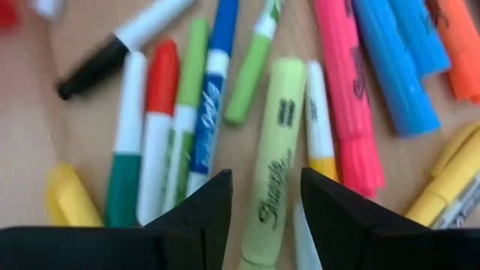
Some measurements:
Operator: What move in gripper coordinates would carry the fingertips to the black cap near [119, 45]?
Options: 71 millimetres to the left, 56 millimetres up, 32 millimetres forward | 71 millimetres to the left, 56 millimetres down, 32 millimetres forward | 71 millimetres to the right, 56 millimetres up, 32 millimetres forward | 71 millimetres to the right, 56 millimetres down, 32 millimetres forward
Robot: 71 millimetres to the left, 56 millimetres up, 32 millimetres forward
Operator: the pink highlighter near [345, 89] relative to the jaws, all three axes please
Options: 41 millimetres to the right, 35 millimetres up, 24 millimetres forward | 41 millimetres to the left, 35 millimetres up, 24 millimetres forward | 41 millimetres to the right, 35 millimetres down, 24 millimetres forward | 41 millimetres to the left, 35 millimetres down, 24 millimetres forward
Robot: 41 millimetres to the right, 35 millimetres up, 24 millimetres forward
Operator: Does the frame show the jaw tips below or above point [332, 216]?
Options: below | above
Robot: above
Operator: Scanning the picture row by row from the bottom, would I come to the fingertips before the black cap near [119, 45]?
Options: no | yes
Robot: yes
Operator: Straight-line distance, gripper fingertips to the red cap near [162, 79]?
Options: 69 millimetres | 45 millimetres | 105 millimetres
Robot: 69 millimetres
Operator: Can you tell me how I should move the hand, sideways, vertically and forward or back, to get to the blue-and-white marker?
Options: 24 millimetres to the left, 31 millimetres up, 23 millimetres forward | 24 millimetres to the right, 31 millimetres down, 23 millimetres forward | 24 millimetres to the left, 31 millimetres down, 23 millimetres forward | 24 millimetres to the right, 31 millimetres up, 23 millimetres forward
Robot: 24 millimetres to the left, 31 millimetres up, 23 millimetres forward
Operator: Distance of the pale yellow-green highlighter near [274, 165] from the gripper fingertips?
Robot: 7 millimetres
